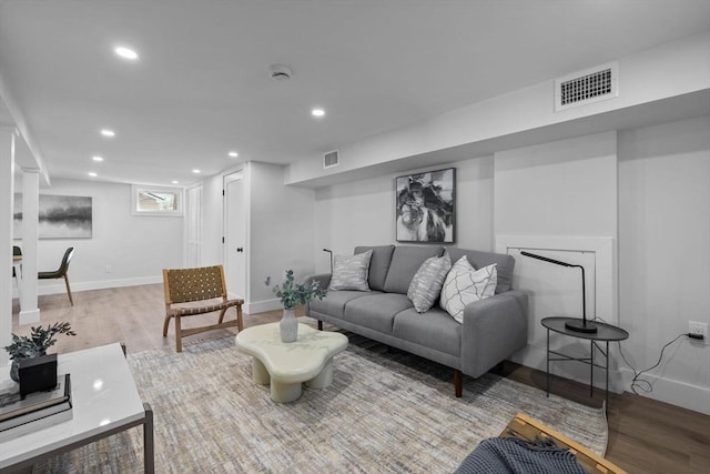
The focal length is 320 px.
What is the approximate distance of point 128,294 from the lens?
589cm

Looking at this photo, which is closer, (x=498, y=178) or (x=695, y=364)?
(x=695, y=364)

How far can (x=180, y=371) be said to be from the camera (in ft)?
8.77

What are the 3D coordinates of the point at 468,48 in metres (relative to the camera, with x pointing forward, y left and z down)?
(1.84, -0.65, -1.08)

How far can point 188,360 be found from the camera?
290 centimetres

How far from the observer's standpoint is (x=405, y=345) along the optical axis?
2.51 metres

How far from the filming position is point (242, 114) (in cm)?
285

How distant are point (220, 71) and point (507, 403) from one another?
2.91m

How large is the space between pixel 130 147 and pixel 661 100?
16.3 feet

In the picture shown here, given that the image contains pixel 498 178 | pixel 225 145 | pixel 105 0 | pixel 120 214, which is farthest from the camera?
pixel 120 214

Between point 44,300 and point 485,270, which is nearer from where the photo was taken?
point 485,270

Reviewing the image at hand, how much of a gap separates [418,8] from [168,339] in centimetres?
374

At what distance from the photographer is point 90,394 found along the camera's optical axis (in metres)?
1.53

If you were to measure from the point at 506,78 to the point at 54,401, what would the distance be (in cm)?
302

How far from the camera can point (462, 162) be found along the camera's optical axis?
3.32m

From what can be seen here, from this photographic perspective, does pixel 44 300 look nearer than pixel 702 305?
No

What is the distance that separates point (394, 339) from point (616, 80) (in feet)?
7.47

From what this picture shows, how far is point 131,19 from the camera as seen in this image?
1.58 m

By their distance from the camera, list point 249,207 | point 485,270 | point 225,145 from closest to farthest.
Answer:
point 485,270, point 225,145, point 249,207

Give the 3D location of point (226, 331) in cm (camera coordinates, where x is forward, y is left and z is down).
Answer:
(374, 149, 110)

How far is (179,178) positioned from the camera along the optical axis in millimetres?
6152

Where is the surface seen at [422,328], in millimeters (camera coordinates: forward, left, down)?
(2389, -499, 676)

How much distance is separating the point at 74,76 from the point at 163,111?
0.66m
